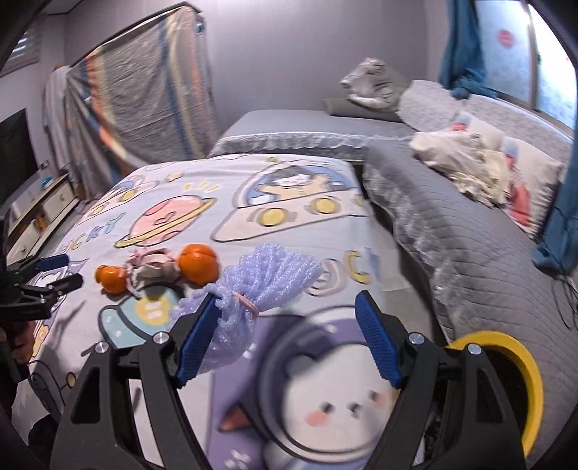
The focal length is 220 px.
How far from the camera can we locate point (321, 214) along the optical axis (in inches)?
13.84

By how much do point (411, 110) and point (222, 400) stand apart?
84.78 inches

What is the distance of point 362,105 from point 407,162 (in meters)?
1.143

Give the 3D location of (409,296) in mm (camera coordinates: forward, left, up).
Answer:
(838, -524, -268)

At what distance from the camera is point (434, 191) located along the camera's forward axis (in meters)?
0.686

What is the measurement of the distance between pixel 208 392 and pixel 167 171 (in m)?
0.572

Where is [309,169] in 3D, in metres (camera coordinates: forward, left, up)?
(0.481, -0.046, 0.147)

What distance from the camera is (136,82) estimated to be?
1.182m

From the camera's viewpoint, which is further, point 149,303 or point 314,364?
point 149,303

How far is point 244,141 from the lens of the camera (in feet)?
3.965

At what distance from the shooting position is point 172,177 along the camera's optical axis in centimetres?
50.6

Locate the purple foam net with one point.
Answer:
(260,286)

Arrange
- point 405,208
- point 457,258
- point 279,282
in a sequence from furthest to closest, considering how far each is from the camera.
point 405,208 > point 457,258 > point 279,282

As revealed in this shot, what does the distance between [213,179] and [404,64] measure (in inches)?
93.30

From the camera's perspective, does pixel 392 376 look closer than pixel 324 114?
Yes

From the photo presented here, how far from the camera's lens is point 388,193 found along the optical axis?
991mm

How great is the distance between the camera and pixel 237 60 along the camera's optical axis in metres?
1.578

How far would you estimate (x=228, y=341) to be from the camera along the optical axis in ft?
0.365

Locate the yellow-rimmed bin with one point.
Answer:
[520,365]
